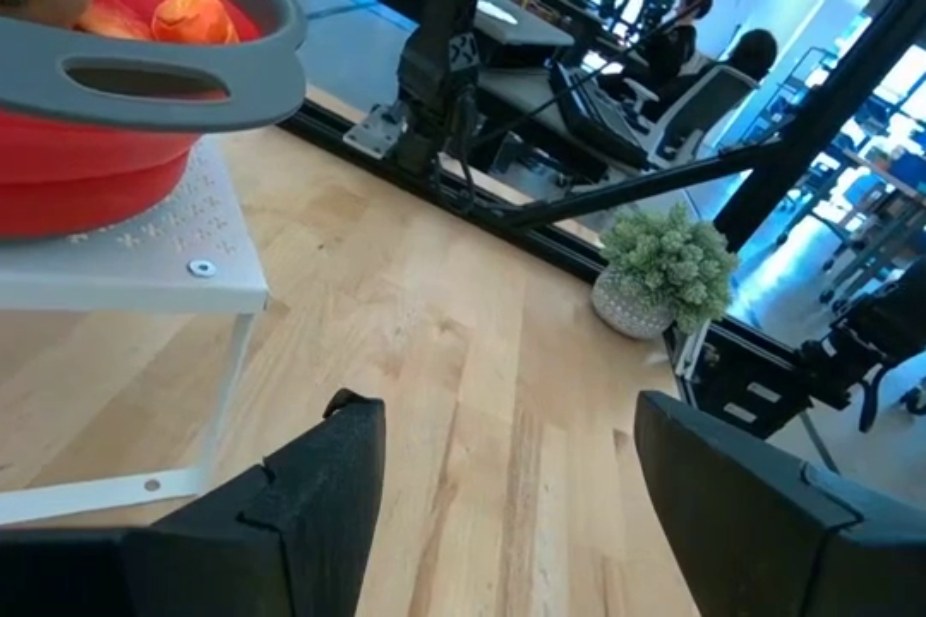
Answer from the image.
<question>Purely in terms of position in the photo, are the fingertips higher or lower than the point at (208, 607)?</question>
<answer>higher</answer>
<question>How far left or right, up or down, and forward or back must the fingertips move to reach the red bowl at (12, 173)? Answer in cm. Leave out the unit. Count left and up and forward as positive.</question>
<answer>[+12.2, +4.1, +4.5]</answer>
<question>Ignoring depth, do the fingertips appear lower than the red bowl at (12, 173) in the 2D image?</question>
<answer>yes</answer>
